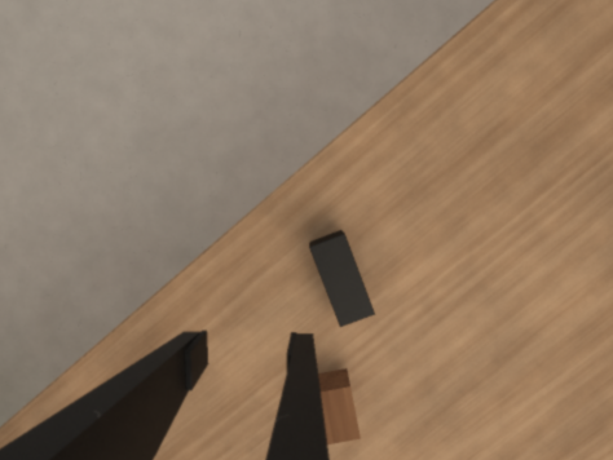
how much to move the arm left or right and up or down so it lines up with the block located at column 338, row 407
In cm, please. 4.2 right, then 10.4 down
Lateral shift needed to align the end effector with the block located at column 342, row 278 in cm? 4.4 right
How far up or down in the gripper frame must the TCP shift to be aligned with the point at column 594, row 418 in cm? 13.3 down
